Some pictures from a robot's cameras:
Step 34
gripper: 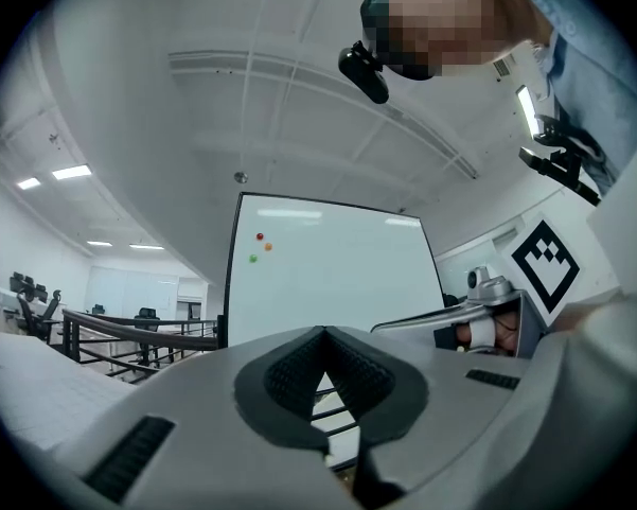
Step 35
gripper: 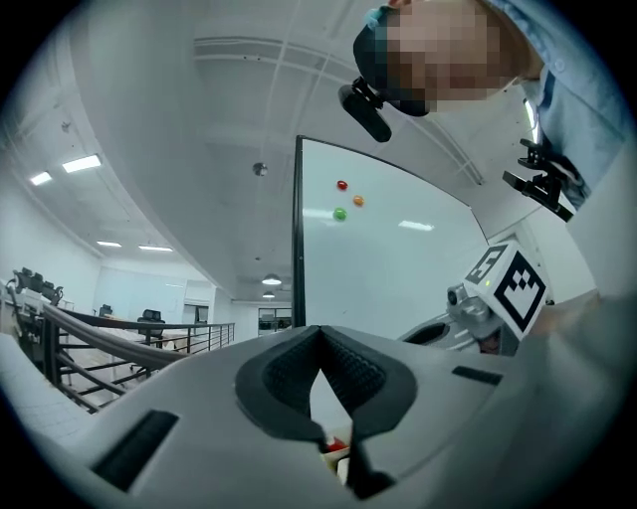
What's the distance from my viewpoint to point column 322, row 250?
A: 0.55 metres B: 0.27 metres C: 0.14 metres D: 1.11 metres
B: 0.27 metres
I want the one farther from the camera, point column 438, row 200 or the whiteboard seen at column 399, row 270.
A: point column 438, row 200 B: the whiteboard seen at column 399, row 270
A: point column 438, row 200
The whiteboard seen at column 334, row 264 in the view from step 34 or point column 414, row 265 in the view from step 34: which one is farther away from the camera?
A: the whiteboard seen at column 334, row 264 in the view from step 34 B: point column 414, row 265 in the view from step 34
B: point column 414, row 265 in the view from step 34
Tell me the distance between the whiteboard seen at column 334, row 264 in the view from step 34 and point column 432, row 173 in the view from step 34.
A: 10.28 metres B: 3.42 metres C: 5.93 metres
B: 3.42 metres
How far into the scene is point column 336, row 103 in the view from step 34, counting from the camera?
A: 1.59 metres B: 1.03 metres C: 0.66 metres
A: 1.59 metres
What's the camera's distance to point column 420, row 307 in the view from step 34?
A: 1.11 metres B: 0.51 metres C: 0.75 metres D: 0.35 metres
C: 0.75 metres
